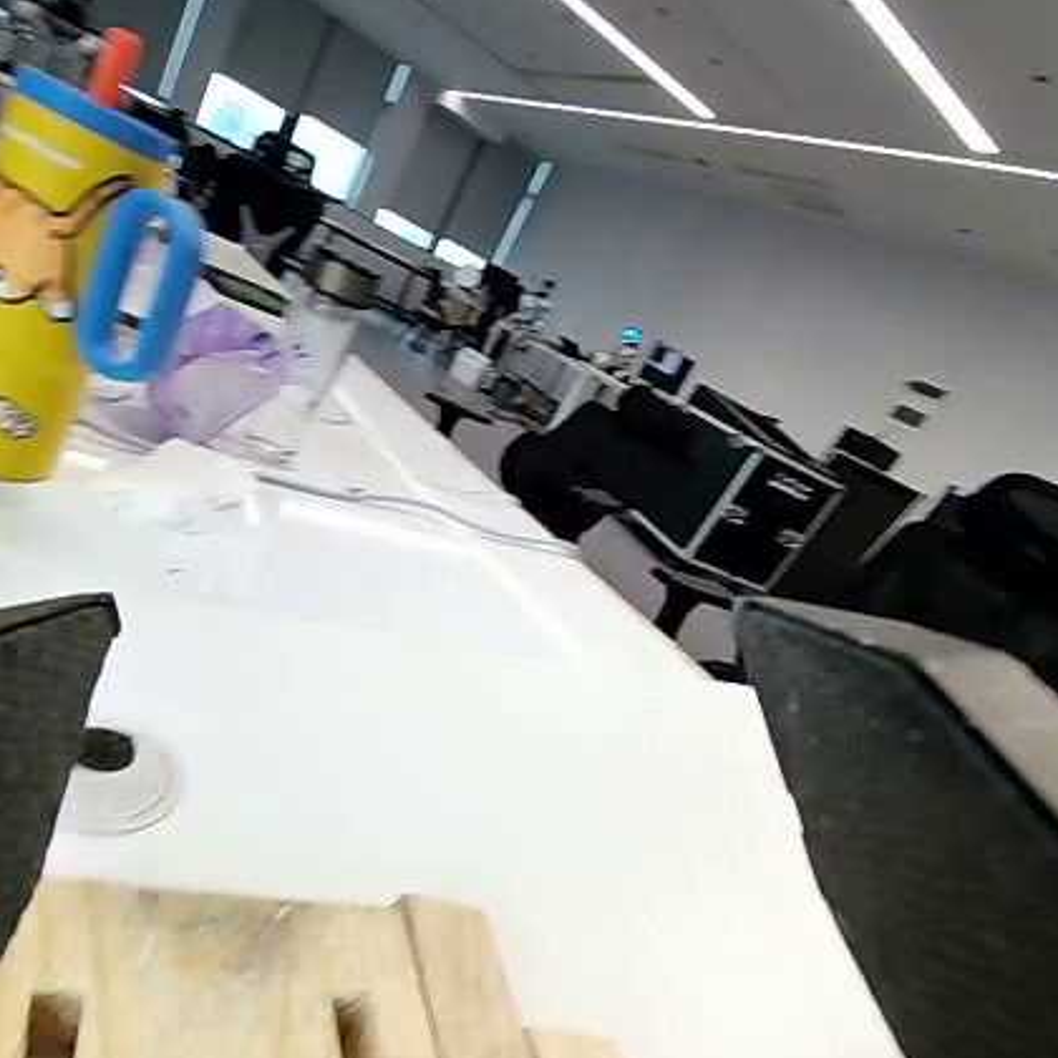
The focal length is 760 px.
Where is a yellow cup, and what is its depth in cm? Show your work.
Pixel: (79, 190)
Opposite edges: (25, 480), (119, 114)
Span in pixels = sqrt((119 - 25)^2 + (480 - 114)^2) = 378 px
True span ≈ 20.5 cm
Distance from the camera = focal length * true span / span in pixels = 760 * 20.5 / 378 = 41.2 cm
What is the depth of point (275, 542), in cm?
54.0
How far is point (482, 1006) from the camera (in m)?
0.247
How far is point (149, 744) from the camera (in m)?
0.305
